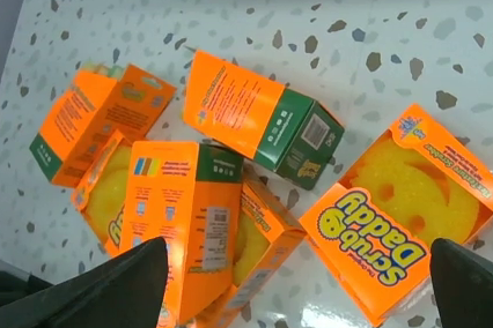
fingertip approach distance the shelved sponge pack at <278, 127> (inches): 7.5
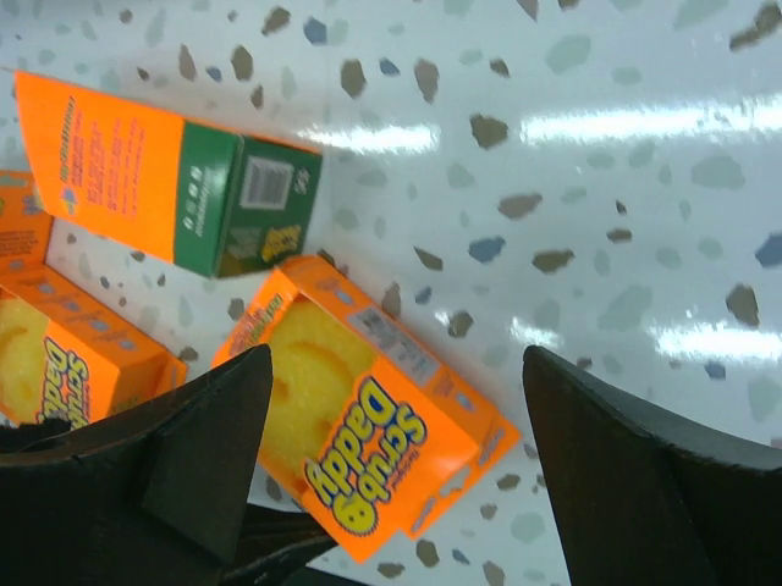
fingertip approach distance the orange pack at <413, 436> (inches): 0.6
